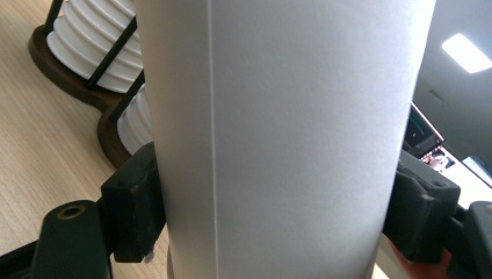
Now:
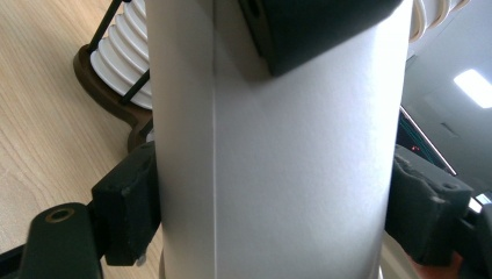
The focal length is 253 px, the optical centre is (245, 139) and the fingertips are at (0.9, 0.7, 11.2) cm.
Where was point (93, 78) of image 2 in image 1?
[51, 61]
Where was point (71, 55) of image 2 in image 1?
[25, 37]
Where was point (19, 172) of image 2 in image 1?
out of view
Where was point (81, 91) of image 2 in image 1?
[40, 76]
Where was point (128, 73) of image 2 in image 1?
[90, 54]
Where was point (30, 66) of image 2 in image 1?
out of view
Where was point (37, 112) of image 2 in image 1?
out of view
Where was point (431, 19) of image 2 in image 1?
out of view
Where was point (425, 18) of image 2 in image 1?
out of view
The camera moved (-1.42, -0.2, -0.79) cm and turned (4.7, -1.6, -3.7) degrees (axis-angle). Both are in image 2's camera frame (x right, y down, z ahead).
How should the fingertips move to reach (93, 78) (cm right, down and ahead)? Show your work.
Same point in image 1: (51, 61)
Lens distortion: small
Corrected for the turn = (51, 61) rotated by (-4.7, 1.6, 3.7) degrees = (71, 73)
Parallax in x = 71 - 93 = -22 px
Pixels from centre = 71 - 245 = -174 px
Depth = (focal length * move right - pixels from centre * move ahead) / parallax = (253 * (-1.42) - (-174) * (-0.79)) / (-22) = (-359.26 - 137.46) / (-22) = -496.72 / (-22) = 22.6 cm
Right of the camera = (x - centre x) * depth / focal length = (93 - 245) * 22.6 / 253 = -13.6 cm
Down from the camera = (y - centre y) * depth / focal length = (78 - 139) * 22.6 / 253 = -5.4 cm
From the fingertips = (right, down, depth) - fingertips = (-13.6, -5.4, 22.6) - (0.9, 0.7, 11.2) = (-14.5, -6.1, 11.4) cm
Between the fingers? no
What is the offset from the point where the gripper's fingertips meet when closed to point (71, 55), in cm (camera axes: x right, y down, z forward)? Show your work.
Same point in image 1: (25, 37)
Lens distortion: small
Corrected for the turn = (25, 37) rotated by (-4.7, 1.6, 3.7) degrees = (49, 50)
Parallax in x = 49 - 71 = -22 px
Pixels from centre = 49 - 245 = -196 px
Depth = (focal length * move right - pixels from centre * move ahead) / parallax = (253 * (-1.42) - (-196) * (-0.79)) / (-22) = (-359.26 - 154.84) / (-22) = -514.1 / (-22) = 23.4 cm
Right of the camera: about -16.3 cm
Down from the camera: about -7.9 cm
From the fingertips = (right, down, depth) - fingertips = (-16.3, -7.9, 23.4) - (0.9, 0.7, 11.2) = (-17.2, -8.6, 12.2) cm
Between the fingers? no
